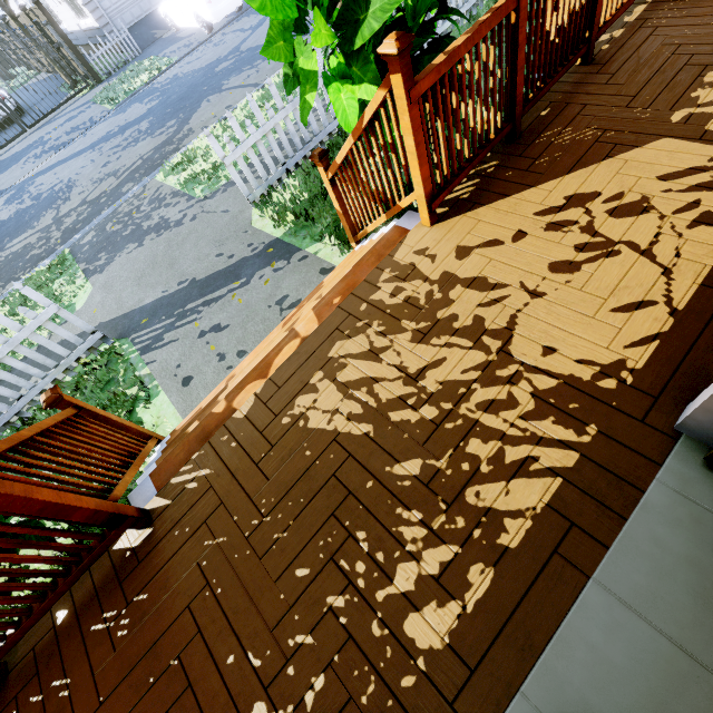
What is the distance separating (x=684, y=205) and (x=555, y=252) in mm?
752

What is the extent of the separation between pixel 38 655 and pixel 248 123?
5.54 m

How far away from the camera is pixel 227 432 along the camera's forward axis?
237cm

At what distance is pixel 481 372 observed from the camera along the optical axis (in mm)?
2006

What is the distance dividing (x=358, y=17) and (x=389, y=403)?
2.40 metres

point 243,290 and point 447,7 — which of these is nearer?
point 447,7

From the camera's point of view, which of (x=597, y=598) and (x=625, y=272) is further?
(x=625, y=272)

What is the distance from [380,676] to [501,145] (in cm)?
359

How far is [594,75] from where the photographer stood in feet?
9.96

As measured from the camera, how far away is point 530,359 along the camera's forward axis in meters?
1.96

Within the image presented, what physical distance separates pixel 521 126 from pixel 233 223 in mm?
4107

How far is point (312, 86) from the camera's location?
2.64 metres

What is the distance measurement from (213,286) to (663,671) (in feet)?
16.3

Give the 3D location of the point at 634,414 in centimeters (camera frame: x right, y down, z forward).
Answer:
(129, 27, 166)

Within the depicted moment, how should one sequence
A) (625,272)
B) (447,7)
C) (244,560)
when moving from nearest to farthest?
(244,560)
(625,272)
(447,7)

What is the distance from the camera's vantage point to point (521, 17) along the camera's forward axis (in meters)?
2.30

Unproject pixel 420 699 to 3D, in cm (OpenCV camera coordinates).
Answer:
(25, 135, 140)

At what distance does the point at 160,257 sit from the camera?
5.65 meters

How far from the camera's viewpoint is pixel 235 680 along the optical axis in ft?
5.37

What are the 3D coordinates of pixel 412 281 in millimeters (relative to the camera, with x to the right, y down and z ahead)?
(397, -531, 2518)

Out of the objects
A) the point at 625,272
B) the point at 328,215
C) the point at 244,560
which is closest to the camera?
the point at 244,560

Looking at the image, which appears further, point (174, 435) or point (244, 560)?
point (174, 435)

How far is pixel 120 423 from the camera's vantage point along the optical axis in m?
3.02
